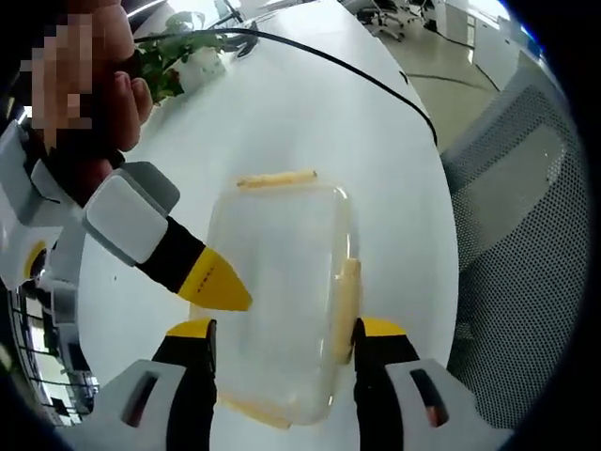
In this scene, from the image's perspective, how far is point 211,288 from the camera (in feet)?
0.292

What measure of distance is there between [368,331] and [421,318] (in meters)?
0.100

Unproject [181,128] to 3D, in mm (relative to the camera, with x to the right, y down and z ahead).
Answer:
(-293, -258, 407)

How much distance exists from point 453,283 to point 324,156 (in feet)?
0.653

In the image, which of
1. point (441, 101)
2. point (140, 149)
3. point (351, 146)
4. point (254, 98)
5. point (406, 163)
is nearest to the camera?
point (406, 163)

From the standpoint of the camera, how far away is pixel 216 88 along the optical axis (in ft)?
1.387

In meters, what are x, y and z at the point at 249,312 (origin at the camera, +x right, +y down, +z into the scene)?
(-0.049, 0.091, 0.198)

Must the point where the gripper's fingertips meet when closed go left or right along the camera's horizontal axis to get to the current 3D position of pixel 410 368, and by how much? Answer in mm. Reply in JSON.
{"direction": "right", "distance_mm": 46}

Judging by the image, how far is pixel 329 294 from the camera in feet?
0.581

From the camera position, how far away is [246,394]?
0.165 meters

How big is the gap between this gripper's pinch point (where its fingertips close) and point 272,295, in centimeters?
7.6

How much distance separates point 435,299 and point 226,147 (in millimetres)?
351

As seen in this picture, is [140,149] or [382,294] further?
[140,149]

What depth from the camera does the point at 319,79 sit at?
28.8cm

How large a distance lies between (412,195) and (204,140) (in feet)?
1.201

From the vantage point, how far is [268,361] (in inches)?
6.80

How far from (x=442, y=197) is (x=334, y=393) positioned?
22.6 cm

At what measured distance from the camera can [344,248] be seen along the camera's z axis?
18.6 cm

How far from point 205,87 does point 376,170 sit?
0.589 meters

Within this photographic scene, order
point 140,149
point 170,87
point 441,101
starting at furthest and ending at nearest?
point 441,101 > point 140,149 > point 170,87

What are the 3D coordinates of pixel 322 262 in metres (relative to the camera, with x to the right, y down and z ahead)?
(0.026, 0.033, 0.189)

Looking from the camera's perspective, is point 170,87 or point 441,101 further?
point 441,101

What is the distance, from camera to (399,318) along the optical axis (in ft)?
0.483

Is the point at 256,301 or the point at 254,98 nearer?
the point at 256,301

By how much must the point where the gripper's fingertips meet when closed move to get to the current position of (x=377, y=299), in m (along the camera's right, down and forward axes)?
(0.076, 0.014, 0.037)

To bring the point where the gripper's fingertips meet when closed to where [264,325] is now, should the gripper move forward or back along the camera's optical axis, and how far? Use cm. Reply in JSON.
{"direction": "forward", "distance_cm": 6.3}

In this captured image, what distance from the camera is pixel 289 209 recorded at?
0.220 metres
